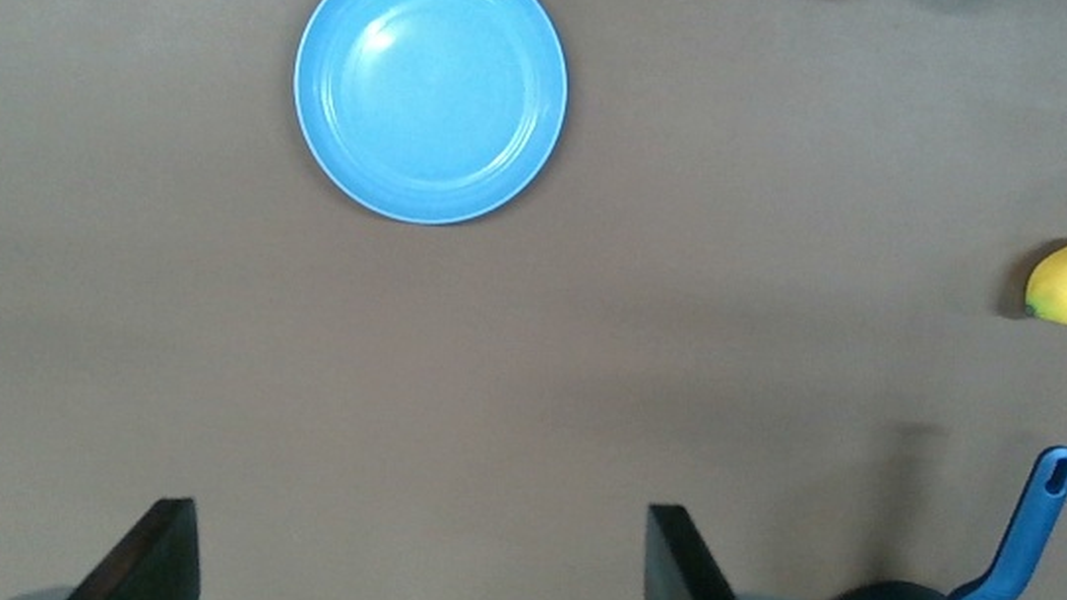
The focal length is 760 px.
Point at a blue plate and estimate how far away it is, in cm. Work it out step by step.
Position in the image: (432, 85)
Endpoints: (307, 24), (553, 147)
Apparent size = √((553 - 307)² + (147 - 24)²) = 275 px
Real size ≈ 20.1 cm
Distance = focal length × real size / apparent size = 760 × 20.1 / 275 = 55.5 cm
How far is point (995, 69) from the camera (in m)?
0.583
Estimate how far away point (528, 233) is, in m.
0.600
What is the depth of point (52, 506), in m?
0.636
